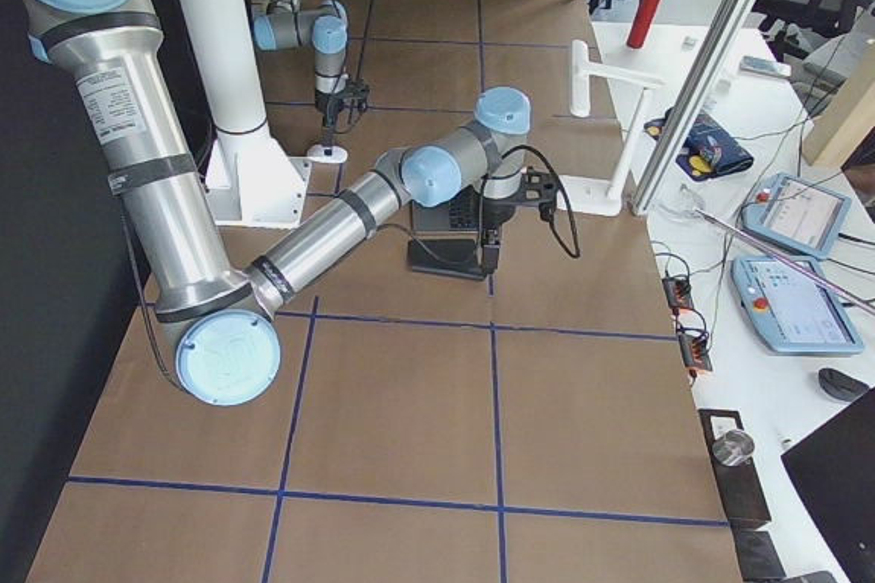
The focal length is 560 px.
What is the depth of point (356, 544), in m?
0.97
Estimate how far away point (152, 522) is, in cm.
99.4
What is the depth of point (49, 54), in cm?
55.3
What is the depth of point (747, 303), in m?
1.38
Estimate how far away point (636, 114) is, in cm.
126.2
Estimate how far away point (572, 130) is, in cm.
163.8
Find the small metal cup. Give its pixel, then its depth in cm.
(734, 446), 108.2 cm
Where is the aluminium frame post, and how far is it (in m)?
(734, 5), 1.021 m
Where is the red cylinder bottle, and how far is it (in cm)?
(649, 5), 200.9 cm
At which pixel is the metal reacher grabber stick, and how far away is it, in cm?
(688, 203), 161.8 cm
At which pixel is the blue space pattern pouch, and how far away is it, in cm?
(708, 151), 171.5 cm
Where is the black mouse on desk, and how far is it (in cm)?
(840, 385), 124.9 cm
